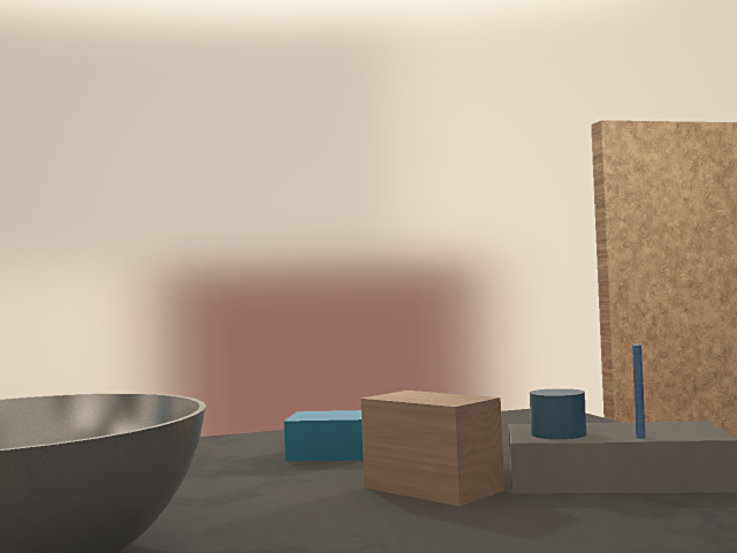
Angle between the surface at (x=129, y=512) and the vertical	31°
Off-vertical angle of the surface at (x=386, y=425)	0°
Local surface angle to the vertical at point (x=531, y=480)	0°
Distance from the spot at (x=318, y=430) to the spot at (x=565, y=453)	20 centimetres
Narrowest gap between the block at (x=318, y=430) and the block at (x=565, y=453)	11 centimetres
